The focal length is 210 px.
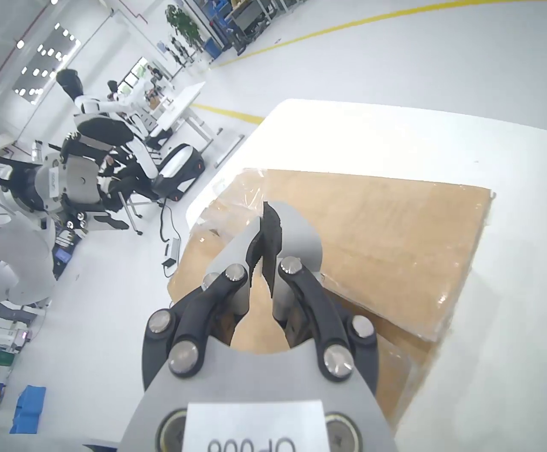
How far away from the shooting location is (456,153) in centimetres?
29.9

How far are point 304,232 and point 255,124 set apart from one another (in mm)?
2252

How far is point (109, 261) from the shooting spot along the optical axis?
270.0 centimetres

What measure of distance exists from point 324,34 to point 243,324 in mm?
3158

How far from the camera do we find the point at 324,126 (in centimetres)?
53.4

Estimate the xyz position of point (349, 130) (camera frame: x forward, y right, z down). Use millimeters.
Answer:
(469, 198, -206)

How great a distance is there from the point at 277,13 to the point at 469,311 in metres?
5.70

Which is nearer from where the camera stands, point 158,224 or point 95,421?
point 95,421

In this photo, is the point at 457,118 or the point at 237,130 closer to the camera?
the point at 457,118

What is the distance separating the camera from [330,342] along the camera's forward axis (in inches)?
2.39

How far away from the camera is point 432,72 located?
1155 millimetres

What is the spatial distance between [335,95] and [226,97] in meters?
2.14

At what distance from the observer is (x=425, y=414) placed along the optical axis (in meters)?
0.20

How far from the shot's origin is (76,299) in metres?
2.71

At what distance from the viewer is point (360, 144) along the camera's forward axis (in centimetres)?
43.0

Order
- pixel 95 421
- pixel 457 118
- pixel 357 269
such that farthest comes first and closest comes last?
pixel 95 421 → pixel 457 118 → pixel 357 269

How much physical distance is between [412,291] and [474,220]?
64 millimetres

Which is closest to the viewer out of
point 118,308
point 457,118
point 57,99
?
point 457,118

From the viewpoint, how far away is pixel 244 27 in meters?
4.05

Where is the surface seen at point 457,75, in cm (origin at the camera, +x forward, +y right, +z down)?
(104.6, 111.1, -82.4)

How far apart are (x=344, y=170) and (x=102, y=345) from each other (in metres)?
2.54

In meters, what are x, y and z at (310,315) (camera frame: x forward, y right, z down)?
(0.068, 0.015, 0.032)

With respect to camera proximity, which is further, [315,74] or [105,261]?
[105,261]
